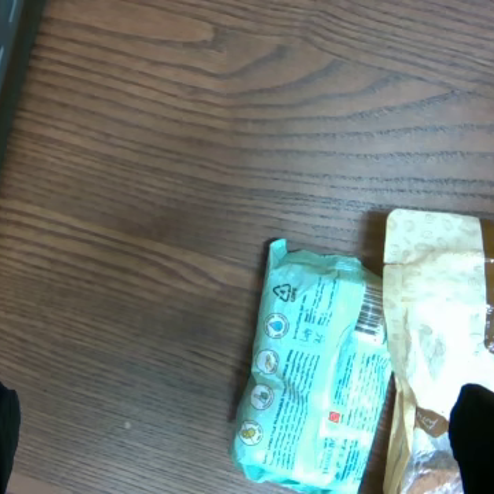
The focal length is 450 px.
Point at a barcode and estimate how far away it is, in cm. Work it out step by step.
Position in the image: (368, 324)
Edges: (370, 284), (370, 334)
Size in the image = 334 - 284 = 50 px
True size ≈ 2.5 cm
Distance = focal length * true size / size in the image = 450 * 2.5 / 50 = 22.5 cm
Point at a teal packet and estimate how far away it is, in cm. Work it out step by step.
Position in the image: (313, 400)
Edges: (254, 358), (386, 384)
Size in the image = sqrt((386 - 254)^2 + (384 - 358)^2) = 135 px
True size ≈ 6.9 cm
Distance = focal length * true size / size in the image = 450 * 6.9 / 135 = 23.0 cm
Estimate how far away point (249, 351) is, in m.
0.254
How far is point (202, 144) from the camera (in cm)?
24.6
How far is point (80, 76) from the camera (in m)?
0.247
